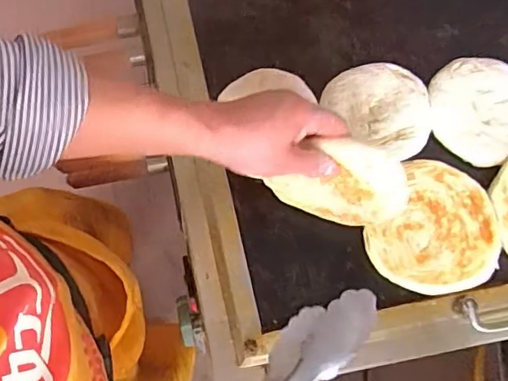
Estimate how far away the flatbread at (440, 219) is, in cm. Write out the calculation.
Edge pixels: (363, 231), (499, 232)
True size ~ 14.4 cm
Apparent size = sqrt((499 - 363)**2 + (232 - 231)**2) = 136 px
Focal length ~ 530 px
Depth = focal length * true size / apparent size = 530 * 14.4 / 136 = 56.1 cm
